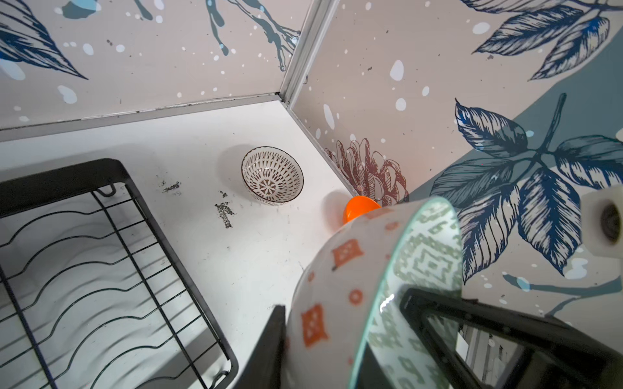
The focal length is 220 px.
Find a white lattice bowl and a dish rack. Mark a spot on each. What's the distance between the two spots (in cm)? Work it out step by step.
White lattice bowl: at (271, 170), depth ~ 44.2 cm
Dish rack: at (107, 319), depth ~ 24.9 cm
Gap in the image plane ~ 23.1 cm
Depth gap = 44.2 - 24.9 = 19.3 cm
Distance = sqrt(gap in the image plane**2 + depth gap**2) = sqrt(23.1**2 + 19.3**2) = 30.1 cm
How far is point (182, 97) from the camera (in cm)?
46.7
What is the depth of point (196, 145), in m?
0.420
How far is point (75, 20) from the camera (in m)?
0.292
